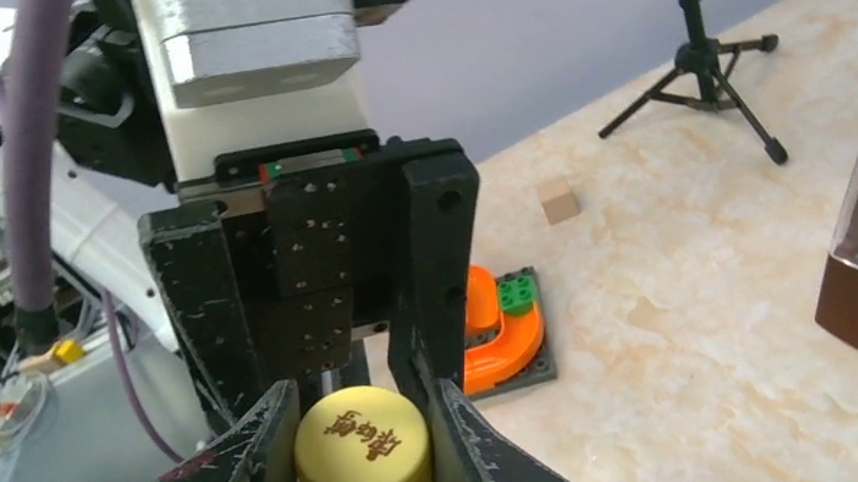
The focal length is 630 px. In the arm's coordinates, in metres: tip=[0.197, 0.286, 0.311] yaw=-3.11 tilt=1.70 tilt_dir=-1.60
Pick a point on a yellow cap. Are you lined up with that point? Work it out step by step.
Yellow cap: at (364, 437)
Where the gripper would land if it went straight down: below the picture
Offset right in the picture ≈ 0.004 m
Offset up in the picture ≈ -0.019 m, after correcting for the viewing angle (in raw pixels, the point is above the landing spot)
Picture right, in the arm's axes = (cos(yaw), sin(yaw)) = (cos(-3.11), sin(-3.11)) = (-1.000, -0.032)
Picture up, in the arm's axes = (-sin(yaw), cos(yaw)) = (0.032, -1.000)
Move = offset right × picture right + offset up × picture up = 0.004 × (-1.000, -0.032) + (-0.019) × (0.032, -1.000) = (-0.005, 0.019) m
Goal = tip + move = (0.197, 0.286) + (-0.005, 0.019) = (0.192, 0.305) m
Distance to move = √((-0.005)² + 0.019²) = 0.01965 m
Lined up (within 0.02 m)? 0.01965 < 0.02, so yes
